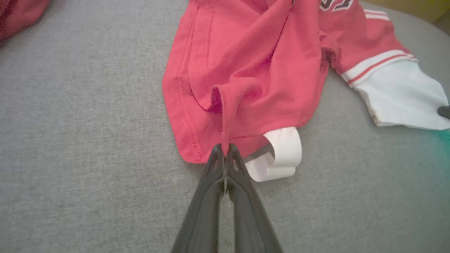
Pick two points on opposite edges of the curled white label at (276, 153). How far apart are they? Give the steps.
Real span ≈ 3.3 cm
Edge pixels: (254, 158), (301, 149)
Apparent span = √((301 − 254)² + (158 − 149)²) = 48 px
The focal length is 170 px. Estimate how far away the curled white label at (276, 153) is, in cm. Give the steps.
Distance from the camera = focal length × real span ÷ apparent span = 170 × 3.3 ÷ 48 = 11.7 cm
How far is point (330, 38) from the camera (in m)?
0.166
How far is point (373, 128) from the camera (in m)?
0.165
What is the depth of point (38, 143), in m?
0.109
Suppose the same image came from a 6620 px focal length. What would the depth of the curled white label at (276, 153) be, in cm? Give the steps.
Distance from the camera = focal length × real span ÷ apparent span = 6620 × 3.3 ÷ 48 = 455.1 cm
